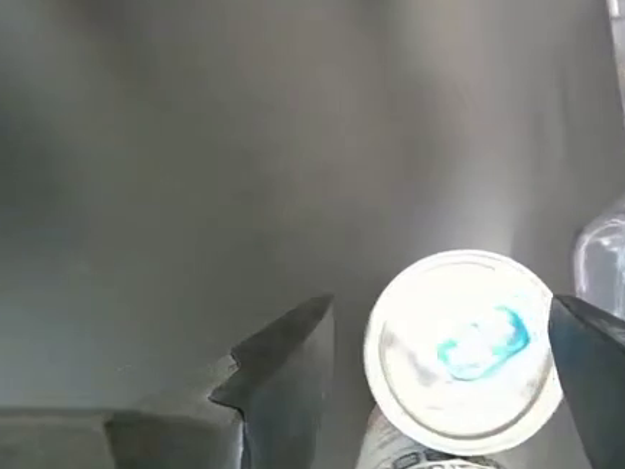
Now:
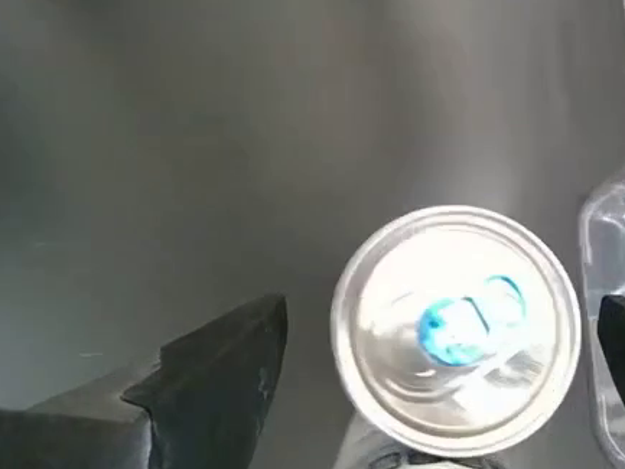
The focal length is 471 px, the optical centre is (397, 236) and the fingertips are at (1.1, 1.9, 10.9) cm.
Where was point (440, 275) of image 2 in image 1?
[453, 304]
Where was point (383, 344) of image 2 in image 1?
[407, 360]
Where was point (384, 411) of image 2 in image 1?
[407, 417]
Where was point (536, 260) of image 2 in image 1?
[533, 294]
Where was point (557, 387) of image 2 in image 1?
[550, 398]
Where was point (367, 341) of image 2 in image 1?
[394, 357]
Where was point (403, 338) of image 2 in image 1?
[423, 356]
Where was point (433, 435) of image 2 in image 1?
[447, 437]
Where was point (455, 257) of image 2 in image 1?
[461, 292]
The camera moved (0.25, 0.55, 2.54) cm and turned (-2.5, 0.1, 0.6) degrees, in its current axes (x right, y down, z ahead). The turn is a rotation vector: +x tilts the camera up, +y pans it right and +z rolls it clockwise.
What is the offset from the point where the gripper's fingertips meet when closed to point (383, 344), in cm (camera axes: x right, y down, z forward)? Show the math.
Match in image 1: (407, 360)
Lens distortion: too large to triangulate
Estimated depth: about 9.4 cm
Right of the camera = (x - centre x) * depth / focal length = (383 - 397) * 9.4 / 471 = -0.3 cm
Down from the camera = (y - centre y) * depth / focal length = (344 - 236) * 9.4 / 471 = 2.2 cm
From the fingertips = (right, down, depth) - fingertips = (-0.3, 2.2, 9.4) - (1.1, 1.9, 10.9) = (-1.4, 0.3, -1.5) cm
Between the fingers? yes
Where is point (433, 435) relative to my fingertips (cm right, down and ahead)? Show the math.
Match in image 1: (447, 437)
Lens distortion: small
Without the rotation = (447, 437) rotated by (2.5, -0.1, -0.6) degrees = (447, 413)
Disparity in y = 413 - 435 = -22 px
Pixels from centre = 413 - 236 = 177 px
Depth = (focal length * move down - pixels from centre * move ahead) / disparity = (471 * 0.55 - 177 * 2.54) / (-22) = (259.05 - 449.58) / (-22) = -190.53 / (-22) = 8.7 cm
Right of the camera = (x - centre x) * depth / focal length = (433 - 397) * 8.7 / 471 = 0.7 cm
Down from the camera = (y - centre y) * depth / focal length = (435 - 236) * 8.7 / 471 = 3.7 cm
From the fingertips = (right, down, depth) - fingertips = (0.7, 3.7, 8.7) - (1.1, 1.9, 10.9) = (-0.4, 1.8, -2.2) cm
Between the fingers? maybe
